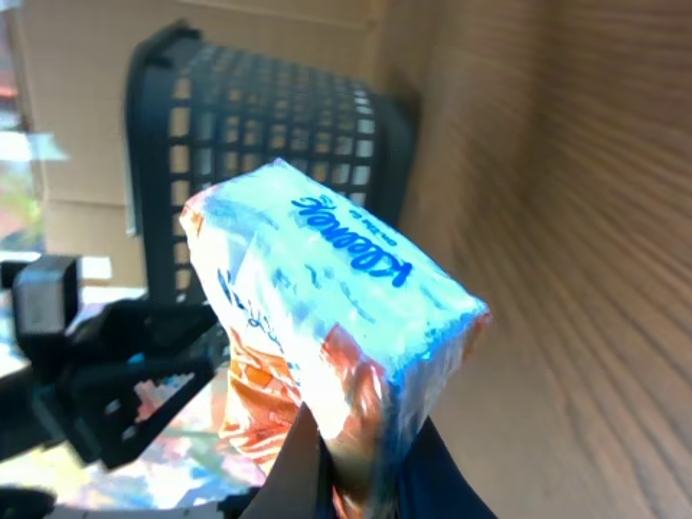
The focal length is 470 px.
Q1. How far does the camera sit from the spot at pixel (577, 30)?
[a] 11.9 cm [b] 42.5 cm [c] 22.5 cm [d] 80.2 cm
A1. [c]

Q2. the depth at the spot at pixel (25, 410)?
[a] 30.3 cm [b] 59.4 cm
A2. [a]

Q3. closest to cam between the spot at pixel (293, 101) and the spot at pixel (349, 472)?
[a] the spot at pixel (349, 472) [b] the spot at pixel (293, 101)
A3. [a]

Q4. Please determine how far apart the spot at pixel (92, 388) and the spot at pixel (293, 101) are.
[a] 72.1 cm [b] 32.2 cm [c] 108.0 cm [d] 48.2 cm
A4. [b]

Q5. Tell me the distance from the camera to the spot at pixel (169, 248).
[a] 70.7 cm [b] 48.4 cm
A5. [b]

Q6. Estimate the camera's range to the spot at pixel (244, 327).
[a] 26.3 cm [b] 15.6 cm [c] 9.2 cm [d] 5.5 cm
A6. [c]

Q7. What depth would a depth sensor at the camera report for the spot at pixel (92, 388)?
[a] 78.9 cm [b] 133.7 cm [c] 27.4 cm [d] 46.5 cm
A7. [c]

